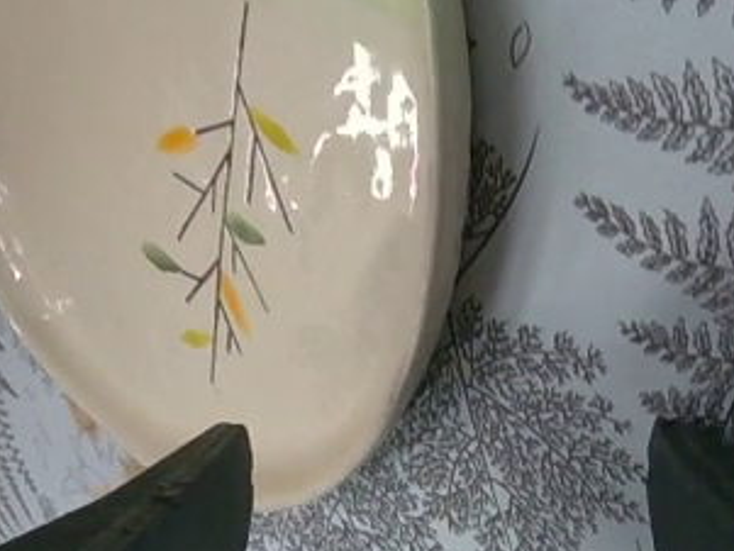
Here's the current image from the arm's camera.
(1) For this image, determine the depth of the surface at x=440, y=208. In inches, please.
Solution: 5.9 in
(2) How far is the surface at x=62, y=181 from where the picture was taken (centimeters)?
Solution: 25.8 cm
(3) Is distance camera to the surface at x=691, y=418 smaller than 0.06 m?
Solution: no
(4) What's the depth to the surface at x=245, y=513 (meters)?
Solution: 0.145 m
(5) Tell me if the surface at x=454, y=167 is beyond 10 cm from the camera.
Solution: yes
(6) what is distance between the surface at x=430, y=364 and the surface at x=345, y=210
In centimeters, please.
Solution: 3.4 cm
